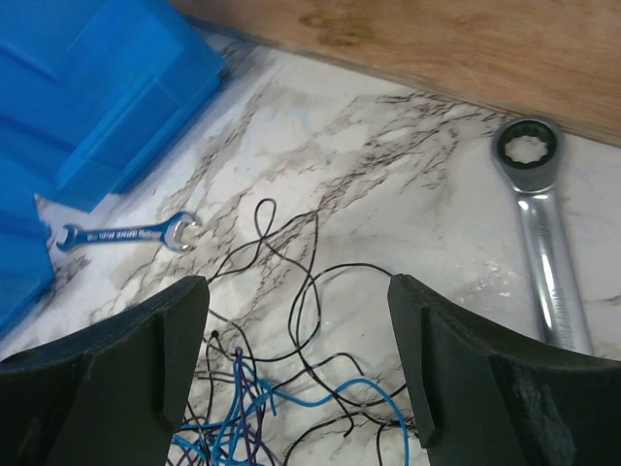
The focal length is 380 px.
Tell me which way the spanner located at (564, 329) should move sideways to be centred in the frame.
Answer: Left
In this gripper-camera shot, is the board located at (538, 57) positioned more than 400 millimeters from the fingertips, measured point to point? Yes or no?
Answer: No
In image coordinates, must the spanner located at (564, 329) move up or down to reach the board located at (538, 57)?
Answer: Up
